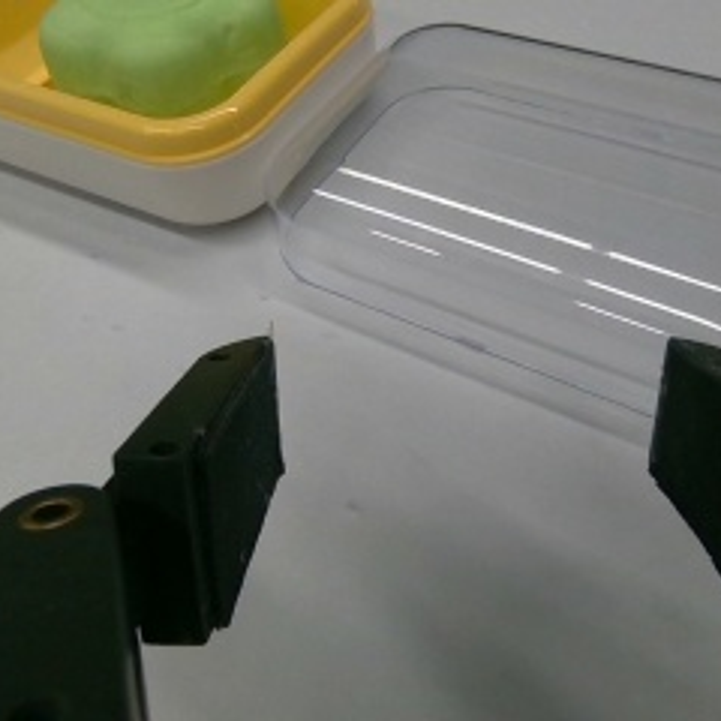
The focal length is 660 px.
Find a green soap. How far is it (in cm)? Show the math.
Location: (151, 55)
Edge pixels: (46, 58), (268, 58)
Span in the image = 268 - 46 = 222 px
Actual span ≈ 5.8 cm
Distance from the camera = focal length · actual span / span in the image = 660 · 5.8 / 222 = 17.2 cm
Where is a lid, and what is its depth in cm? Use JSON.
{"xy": [563, 202], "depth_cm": 18.1}
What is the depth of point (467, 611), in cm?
12.1
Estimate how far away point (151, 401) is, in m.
0.15
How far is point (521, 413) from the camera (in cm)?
14.4
